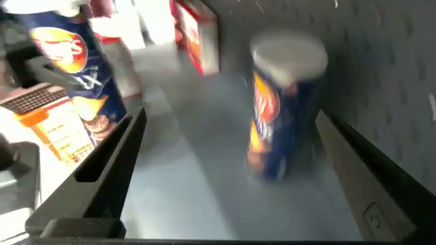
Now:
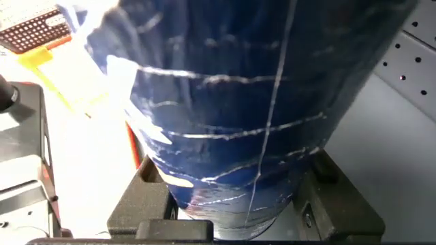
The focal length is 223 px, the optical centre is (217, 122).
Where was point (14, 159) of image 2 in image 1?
[10, 212]
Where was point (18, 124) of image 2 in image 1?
[15, 181]
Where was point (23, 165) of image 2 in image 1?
[16, 217]
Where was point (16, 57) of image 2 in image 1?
[19, 117]
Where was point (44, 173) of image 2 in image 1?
hidden
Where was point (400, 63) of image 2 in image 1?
hidden
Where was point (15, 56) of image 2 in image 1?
[18, 117]
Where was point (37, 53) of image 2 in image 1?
[36, 113]
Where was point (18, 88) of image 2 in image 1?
[19, 148]
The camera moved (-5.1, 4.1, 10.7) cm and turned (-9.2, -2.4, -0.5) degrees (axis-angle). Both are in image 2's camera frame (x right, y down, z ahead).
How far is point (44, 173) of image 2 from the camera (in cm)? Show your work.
Match in image 1: hidden, so can't triangulate
Estimated depth ≈ 38.0 cm
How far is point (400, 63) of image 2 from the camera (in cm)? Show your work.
Match in image 1: hidden, so can't triangulate
Estimated depth ≈ 24.2 cm
